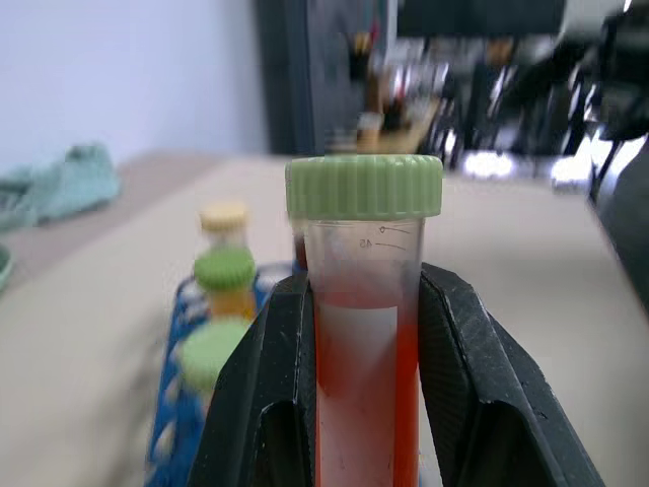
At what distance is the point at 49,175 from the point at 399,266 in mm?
664

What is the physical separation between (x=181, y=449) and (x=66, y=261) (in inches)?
13.88

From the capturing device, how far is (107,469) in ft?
0.778

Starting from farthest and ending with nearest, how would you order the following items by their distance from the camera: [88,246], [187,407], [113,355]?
[88,246], [113,355], [187,407]

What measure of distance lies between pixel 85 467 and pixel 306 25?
1.049 m

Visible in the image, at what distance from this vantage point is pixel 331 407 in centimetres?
8.8

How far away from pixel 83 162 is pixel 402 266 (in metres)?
0.720

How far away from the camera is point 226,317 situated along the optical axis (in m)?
0.229

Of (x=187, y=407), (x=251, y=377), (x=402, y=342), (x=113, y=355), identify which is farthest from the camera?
(x=113, y=355)

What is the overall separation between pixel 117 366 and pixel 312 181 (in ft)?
0.990

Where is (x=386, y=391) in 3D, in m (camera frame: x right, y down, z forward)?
(0.014, 0.032, 0.085)

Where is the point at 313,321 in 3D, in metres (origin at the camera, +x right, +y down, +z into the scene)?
(-0.002, 0.017, 0.087)

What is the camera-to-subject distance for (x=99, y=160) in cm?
66.3

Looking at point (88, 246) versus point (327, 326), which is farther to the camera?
point (88, 246)

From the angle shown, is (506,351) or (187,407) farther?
(187,407)

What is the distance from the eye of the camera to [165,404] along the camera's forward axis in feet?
0.737

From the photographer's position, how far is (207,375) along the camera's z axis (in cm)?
15.7

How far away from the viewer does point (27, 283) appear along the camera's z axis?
16.60 inches

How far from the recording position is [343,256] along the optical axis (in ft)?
0.262

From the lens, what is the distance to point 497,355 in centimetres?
6.3

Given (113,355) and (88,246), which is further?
(88,246)

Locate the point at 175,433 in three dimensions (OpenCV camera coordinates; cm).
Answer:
(-7.8, 10.2, 21.1)

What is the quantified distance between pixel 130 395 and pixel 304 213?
272 mm
